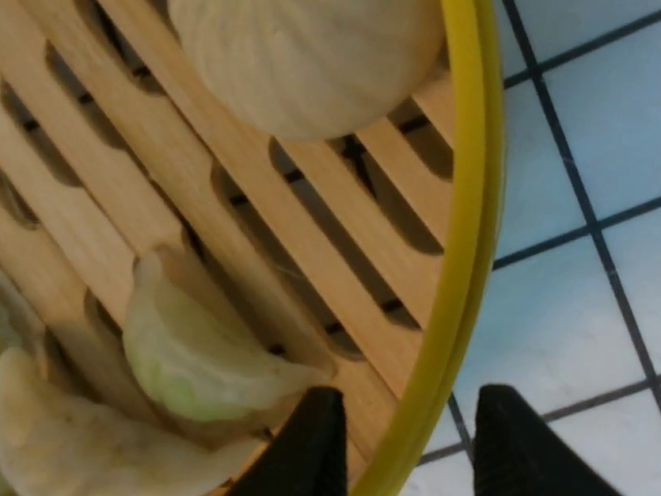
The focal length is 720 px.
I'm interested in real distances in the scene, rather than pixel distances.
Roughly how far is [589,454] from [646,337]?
1.31 inches

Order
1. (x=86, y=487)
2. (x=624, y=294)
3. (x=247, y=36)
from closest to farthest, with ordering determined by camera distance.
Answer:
1. (x=247, y=36)
2. (x=86, y=487)
3. (x=624, y=294)

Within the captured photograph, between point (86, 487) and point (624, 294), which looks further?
point (624, 294)

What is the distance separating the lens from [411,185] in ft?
0.510

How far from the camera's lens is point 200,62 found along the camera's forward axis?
13.8cm

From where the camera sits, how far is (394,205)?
168mm

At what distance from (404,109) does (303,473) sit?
0.312 feet

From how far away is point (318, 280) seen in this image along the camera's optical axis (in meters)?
0.165

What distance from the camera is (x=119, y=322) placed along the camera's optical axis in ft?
0.569

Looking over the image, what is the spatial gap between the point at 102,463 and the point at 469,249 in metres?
0.092

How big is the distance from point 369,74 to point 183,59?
2.32 inches

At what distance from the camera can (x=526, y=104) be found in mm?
173

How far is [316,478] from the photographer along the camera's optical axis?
8.8 cm

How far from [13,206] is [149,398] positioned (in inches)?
2.33

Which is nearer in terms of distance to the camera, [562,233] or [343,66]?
[343,66]

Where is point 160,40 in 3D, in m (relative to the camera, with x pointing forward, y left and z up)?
(0.170, 0.039, 0.048)

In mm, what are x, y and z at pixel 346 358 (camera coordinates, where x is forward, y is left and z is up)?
(163, -4, -25)

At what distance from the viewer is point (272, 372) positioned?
156 millimetres

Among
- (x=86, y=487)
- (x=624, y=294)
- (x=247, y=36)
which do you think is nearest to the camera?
(x=247, y=36)

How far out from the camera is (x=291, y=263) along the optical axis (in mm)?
171

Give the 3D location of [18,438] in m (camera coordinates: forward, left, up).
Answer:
(0.158, 0.066, -0.040)

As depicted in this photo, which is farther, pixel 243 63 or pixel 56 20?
pixel 56 20

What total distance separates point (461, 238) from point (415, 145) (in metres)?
0.046
